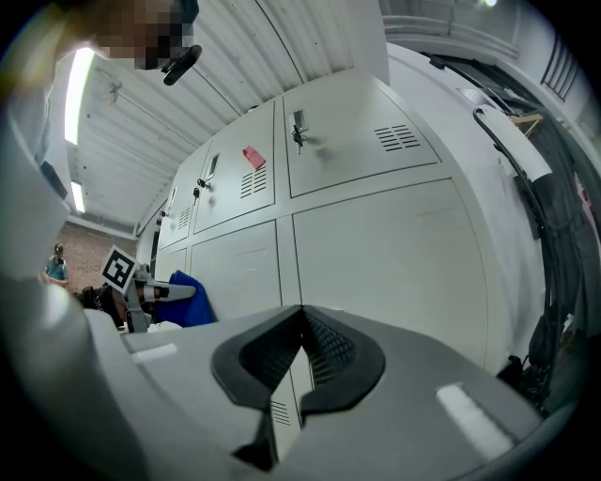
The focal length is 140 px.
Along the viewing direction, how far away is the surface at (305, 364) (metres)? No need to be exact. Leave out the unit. 0.16
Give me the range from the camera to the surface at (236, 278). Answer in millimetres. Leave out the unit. 237
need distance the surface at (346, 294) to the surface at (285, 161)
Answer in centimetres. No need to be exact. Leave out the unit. 26
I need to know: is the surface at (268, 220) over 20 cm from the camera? Yes
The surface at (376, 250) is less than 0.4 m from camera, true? Yes
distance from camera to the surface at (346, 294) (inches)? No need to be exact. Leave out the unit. 7
